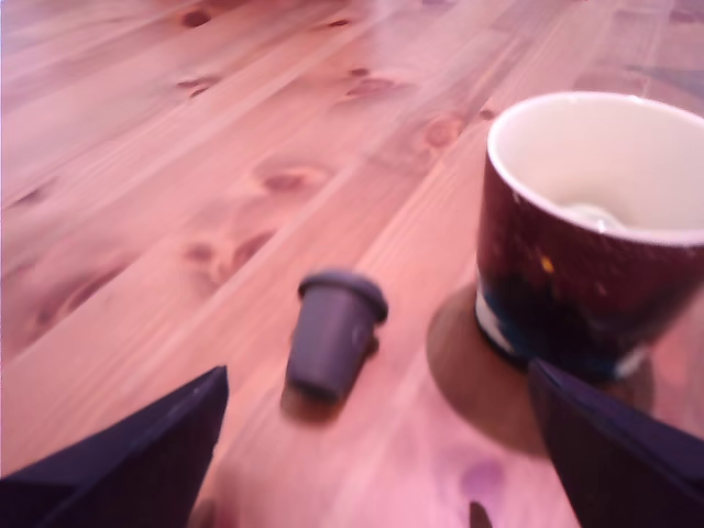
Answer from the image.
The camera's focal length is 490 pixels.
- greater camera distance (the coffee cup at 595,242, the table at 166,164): The table
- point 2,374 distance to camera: 19 cm
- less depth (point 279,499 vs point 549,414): Point 549,414
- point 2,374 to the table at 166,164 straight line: 15 cm
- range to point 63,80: 38 cm
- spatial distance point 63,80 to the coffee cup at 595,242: 40 cm
